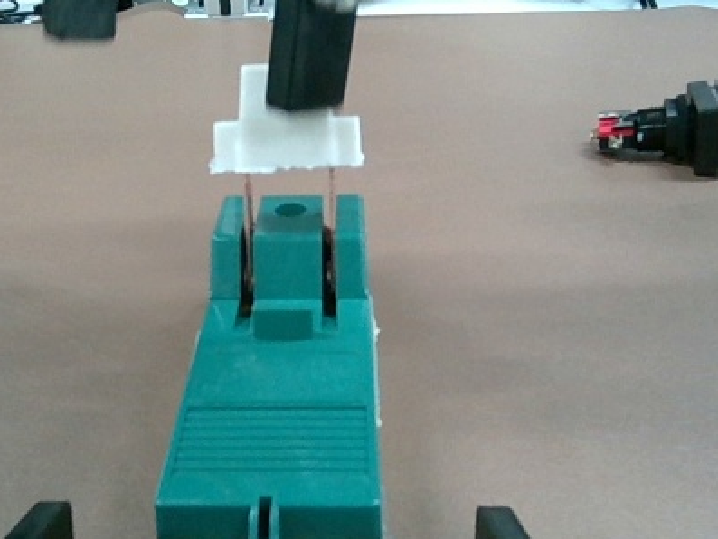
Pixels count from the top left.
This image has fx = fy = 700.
the spot at pixel x=521, y=480 z distance from camera = 0.172 metres.
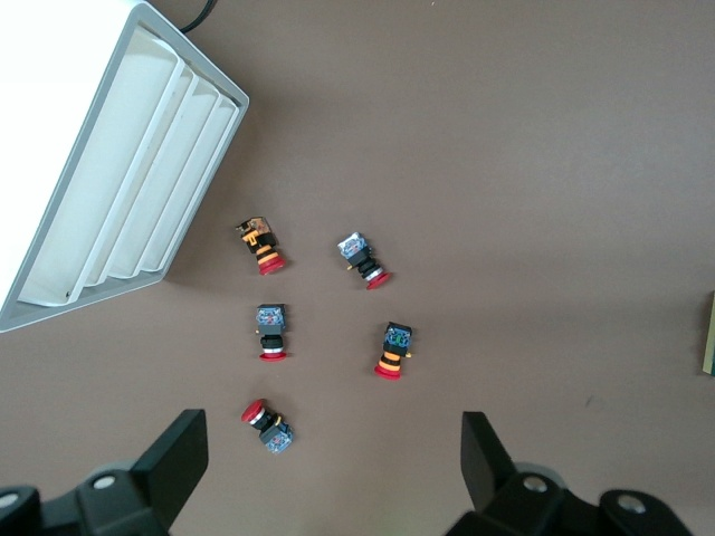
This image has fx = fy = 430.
the spot at pixel x=422, y=467 z distance from camera = 0.664 metres.
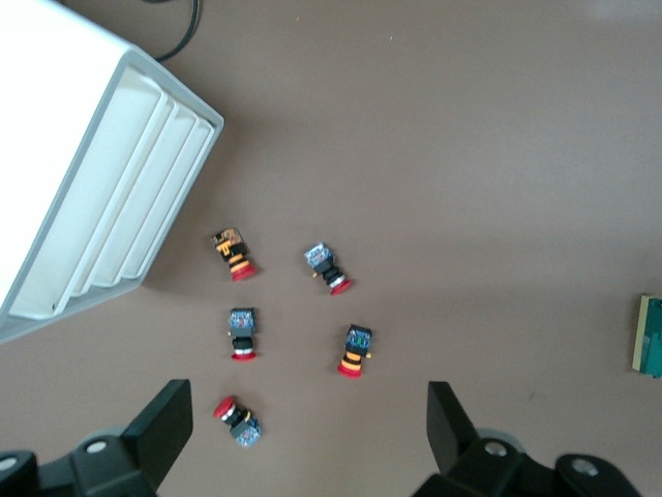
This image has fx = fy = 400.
the spot at pixel x=161, y=84 z distance from camera = 0.384 metres.
